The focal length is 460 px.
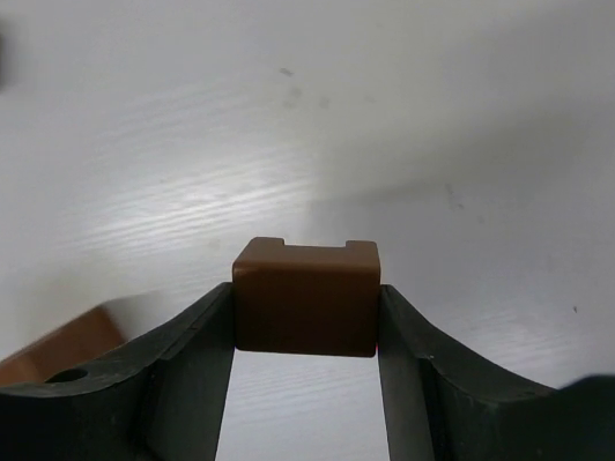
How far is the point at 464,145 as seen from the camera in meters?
0.20

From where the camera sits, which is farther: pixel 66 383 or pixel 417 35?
pixel 417 35

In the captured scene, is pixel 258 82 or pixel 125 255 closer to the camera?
pixel 258 82

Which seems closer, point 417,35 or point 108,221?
point 417,35

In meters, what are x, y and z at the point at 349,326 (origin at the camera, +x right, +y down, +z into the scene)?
(0.013, 0.028, 0.134)

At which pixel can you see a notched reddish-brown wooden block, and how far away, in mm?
(306, 280), 131 mm

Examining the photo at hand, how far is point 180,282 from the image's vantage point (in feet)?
0.75

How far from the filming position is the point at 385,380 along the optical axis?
0.377ft

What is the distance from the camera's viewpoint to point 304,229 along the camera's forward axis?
21.5 cm

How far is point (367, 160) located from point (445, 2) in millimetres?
73

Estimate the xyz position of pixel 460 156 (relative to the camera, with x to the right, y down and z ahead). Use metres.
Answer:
(0.068, -0.033, 0.198)

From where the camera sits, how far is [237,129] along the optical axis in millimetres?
210

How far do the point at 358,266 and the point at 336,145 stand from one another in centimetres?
8.9

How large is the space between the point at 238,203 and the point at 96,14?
0.351 ft

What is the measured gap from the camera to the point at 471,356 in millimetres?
87

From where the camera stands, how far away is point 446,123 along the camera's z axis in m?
0.20

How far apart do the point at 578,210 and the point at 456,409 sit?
0.17m

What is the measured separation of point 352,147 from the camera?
0.670ft
